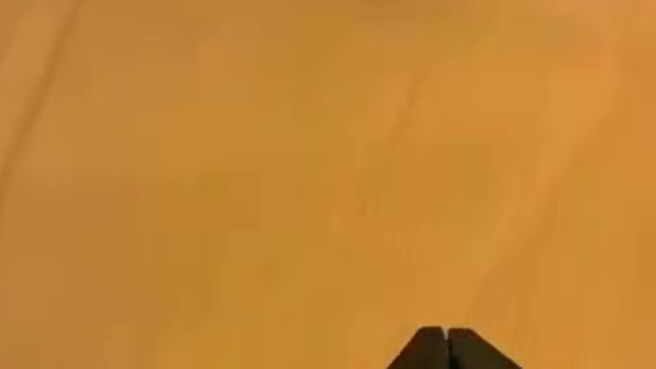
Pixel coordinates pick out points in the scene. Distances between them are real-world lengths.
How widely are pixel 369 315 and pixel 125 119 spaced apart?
94 mm

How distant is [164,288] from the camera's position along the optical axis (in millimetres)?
182

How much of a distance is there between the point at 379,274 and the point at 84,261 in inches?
3.34

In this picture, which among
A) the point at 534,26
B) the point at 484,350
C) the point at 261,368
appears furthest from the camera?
the point at 534,26

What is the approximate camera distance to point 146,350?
17.6 centimetres

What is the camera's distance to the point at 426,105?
21.3cm

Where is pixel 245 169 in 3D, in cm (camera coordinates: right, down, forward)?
(-2.5, -0.4, 19.7)

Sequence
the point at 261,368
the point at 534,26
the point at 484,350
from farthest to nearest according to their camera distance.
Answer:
the point at 534,26, the point at 261,368, the point at 484,350

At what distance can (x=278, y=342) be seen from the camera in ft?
0.598

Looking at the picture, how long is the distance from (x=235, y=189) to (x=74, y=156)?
0.046 m

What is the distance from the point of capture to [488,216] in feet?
0.673

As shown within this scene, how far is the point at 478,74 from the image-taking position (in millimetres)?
220

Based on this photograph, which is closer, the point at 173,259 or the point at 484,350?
the point at 484,350

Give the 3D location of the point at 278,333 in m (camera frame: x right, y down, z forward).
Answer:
(-0.014, 0.044, 0.183)

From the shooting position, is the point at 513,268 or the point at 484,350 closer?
the point at 484,350

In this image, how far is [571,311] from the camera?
0.200 meters

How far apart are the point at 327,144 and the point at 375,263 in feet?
0.134

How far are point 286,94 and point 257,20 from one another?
0.027m

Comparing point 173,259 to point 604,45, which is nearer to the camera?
point 173,259

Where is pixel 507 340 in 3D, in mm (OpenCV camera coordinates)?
(58, 50, 193)

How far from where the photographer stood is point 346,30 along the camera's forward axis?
21.7cm

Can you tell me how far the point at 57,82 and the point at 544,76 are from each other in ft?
0.525

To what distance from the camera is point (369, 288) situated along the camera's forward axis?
0.628 ft
